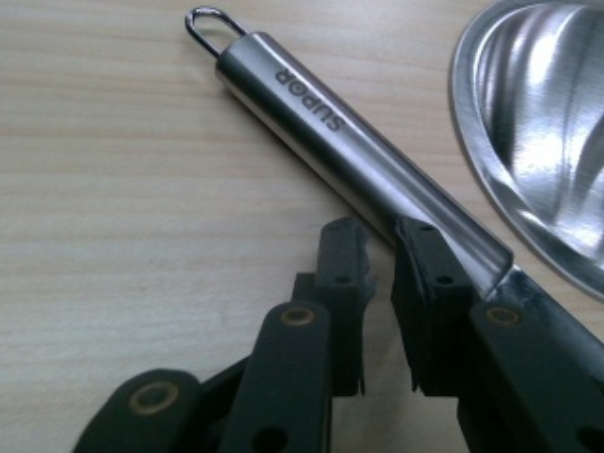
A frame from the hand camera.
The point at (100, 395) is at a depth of 10 centimeters.
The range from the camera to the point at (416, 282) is 8 centimeters.
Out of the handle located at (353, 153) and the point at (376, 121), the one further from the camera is the point at (376, 121).
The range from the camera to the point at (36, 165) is 11 centimeters.
